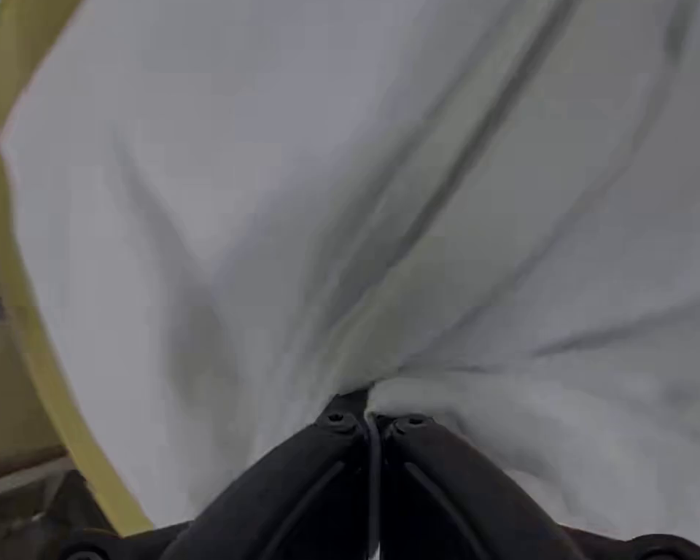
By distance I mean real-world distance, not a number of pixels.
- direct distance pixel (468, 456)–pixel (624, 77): 11.4 centimeters
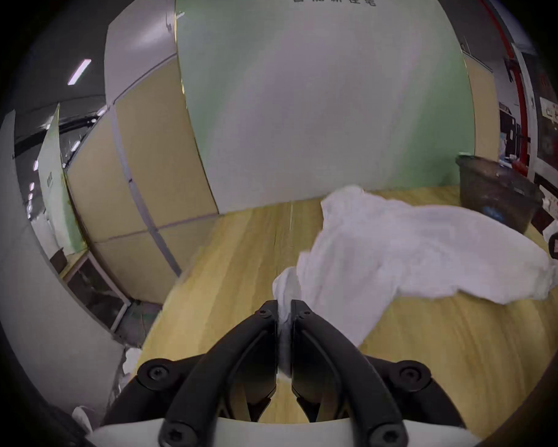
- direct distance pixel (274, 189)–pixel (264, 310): 53.6 centimeters
